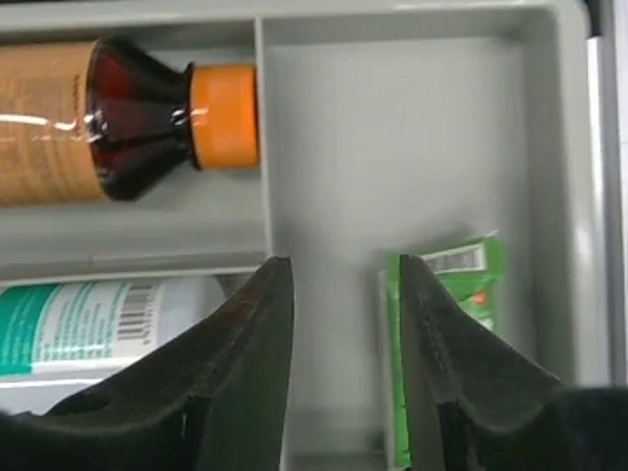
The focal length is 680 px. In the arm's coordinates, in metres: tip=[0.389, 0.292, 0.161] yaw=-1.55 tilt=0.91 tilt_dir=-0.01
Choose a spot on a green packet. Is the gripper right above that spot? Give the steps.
Green packet: at (473, 286)
Where the gripper would land: (344, 256)
Offset right in the picture ≈ 0.036 m
Offset up in the picture ≈ -0.008 m
Picture right, in the arm's axes = (cos(yaw), sin(yaw)) = (cos(-1.55), sin(-1.55)) = (0.021, -1.000)
Picture up, in the arm's axes = (-sin(yaw), cos(yaw)) = (1.000, 0.021)
Move = offset right * picture right + offset up * picture up = 0.036 * (0.021, -1.000) + (-0.008) * (1.000, 0.021) = (-0.007, -0.036) m
New position = tip + move = (0.389, 0.292) + (-0.007, -0.036) = (0.382, 0.256) m
Length of the move = sqrt((-0.007)^2 + (-0.036)^2) = 0.037 m
Lined up (within 0.02 m)? 0.037 >= 0.02, so no
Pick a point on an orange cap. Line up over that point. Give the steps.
Orange cap: at (225, 116)
Where the gripper would land: (344, 256)
Offset right in the picture ≈ -0.029 m
Offset up in the picture ≈ 0.039 m
Picture right, in the arm's axes = (cos(yaw), sin(yaw)) = (cos(-1.55), sin(-1.55)) = (0.021, -1.000)
Picture up, in the arm's axes = (-sin(yaw), cos(yaw)) = (1.000, 0.021)
Move = offset right * picture right + offset up * picture up = -0.029 * (0.021, -1.000) + 0.039 * (1.000, 0.021) = (0.038, 0.030) m
New position = tip + move = (0.389, 0.292) + (0.038, 0.030) = (0.427, 0.322) m
Length of the move = sqrt(0.038^2 + 0.030^2) = 0.048 m
Lined up before the move (within 0.02 m)? 0.048 >= 0.02, so no
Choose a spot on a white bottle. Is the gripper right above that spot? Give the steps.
White bottle: at (38, 329)
Where the gripper would land: (344, 256)
Offset right in the picture ≈ -0.075 m
Offset up in the picture ≈ -0.014 m
Picture right, in the arm's axes = (cos(yaw), sin(yaw)) = (cos(-1.55), sin(-1.55)) = (0.021, -1.000)
Picture up, in the arm's axes = (-sin(yaw), cos(yaw)) = (1.000, 0.021)
Move = offset right * picture right + offset up * picture up = -0.075 * (0.021, -1.000) + (-0.014) * (1.000, 0.021) = (-0.016, 0.075) m
New position = tip + move = (0.389, 0.292) + (-0.016, 0.075) = (0.373, 0.367) m
Length of the move = sqrt((-0.016)^2 + 0.075^2) = 0.077 m
Lined up (within 0.02 m)? 0.077 >= 0.02, so no
